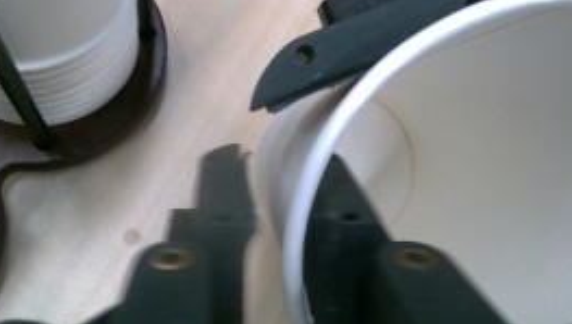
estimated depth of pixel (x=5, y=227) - 0.168 metres
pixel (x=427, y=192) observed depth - 0.175 metres
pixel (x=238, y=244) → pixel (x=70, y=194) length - 0.127 metres
